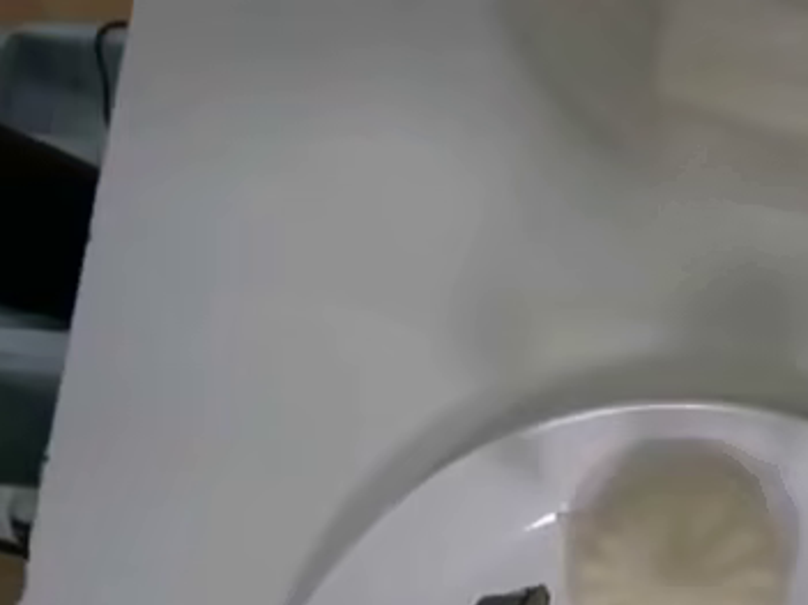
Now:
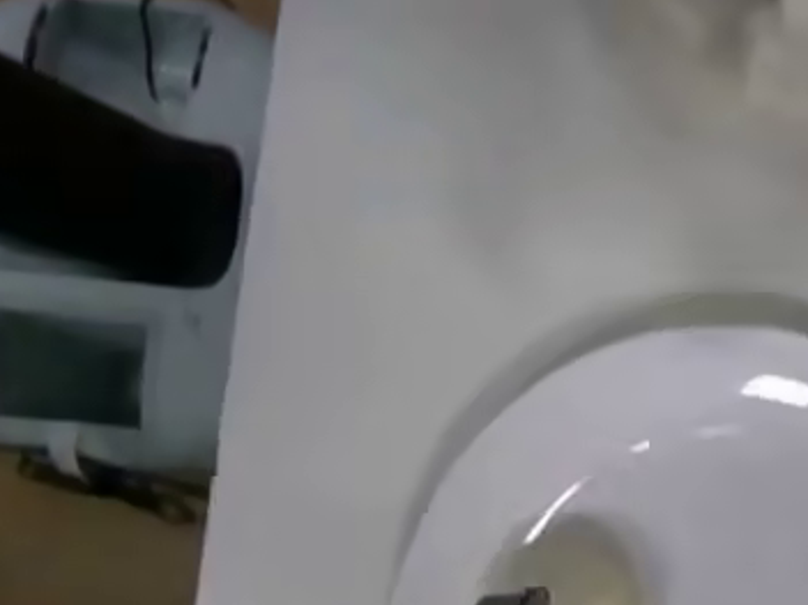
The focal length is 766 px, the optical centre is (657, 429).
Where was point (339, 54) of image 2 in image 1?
[206, 68]
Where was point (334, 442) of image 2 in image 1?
[181, 552]
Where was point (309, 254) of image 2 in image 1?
[158, 313]
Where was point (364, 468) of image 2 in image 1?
[218, 585]
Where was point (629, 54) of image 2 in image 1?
[563, 62]
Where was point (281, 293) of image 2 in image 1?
[121, 362]
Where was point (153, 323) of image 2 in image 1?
hidden
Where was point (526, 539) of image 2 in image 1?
out of view
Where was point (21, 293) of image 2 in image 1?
out of view
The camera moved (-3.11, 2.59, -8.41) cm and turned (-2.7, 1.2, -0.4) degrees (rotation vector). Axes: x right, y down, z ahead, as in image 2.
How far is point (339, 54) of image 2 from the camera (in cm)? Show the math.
Match in image 1: (206, 68)
Lens distortion: small
Corrected for the turn = (206, 68) rotated by (2.7, -1.2, 0.4) degrees = (176, 14)
Disparity in x = 176 - 339 = -163 px
Pixels from centre = 176 - 657 = -481 px
Depth = (focal length * move right - pixels from centre * move ahead) / disparity = (766 * (-3.11) - (-481) * (-8.41)) / (-163) = (-2382.26 - 4045.21) / (-163) = -6427.47 / (-163) = 39.4 cm
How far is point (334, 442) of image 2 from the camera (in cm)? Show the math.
Match in image 1: (181, 552)
Lens distortion: small
Corrected for the turn = (181, 552) rotated by (2.7, -1.2, 0.4) degrees = (161, 513)
Disparity in x = 161 - 334 = -173 px
Pixels from centre = 161 - 657 = -496 px
Depth = (focal length * move right - pixels from centre * move ahead) / disparity = (766 * (-3.11) - (-496) * (-8.41)) / (-173) = (-2382.26 - 4171.36) / (-173) = -6553.62 / (-173) = 37.9 cm
